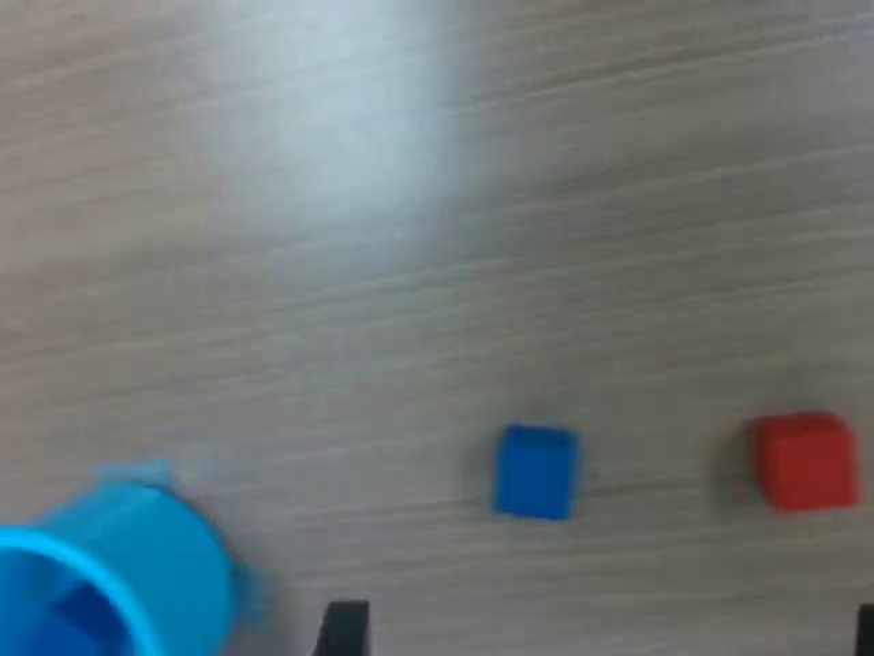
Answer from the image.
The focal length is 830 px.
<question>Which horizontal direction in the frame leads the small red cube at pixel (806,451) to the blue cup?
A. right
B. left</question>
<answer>B.</answer>
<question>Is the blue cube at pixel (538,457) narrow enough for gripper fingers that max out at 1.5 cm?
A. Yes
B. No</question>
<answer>B.</answer>
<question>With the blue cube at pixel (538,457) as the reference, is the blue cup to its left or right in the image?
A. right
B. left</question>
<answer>B.</answer>
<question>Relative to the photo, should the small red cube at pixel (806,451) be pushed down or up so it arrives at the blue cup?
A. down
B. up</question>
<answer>A.</answer>
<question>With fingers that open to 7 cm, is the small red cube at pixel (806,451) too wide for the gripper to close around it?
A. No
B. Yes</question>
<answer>A.</answer>
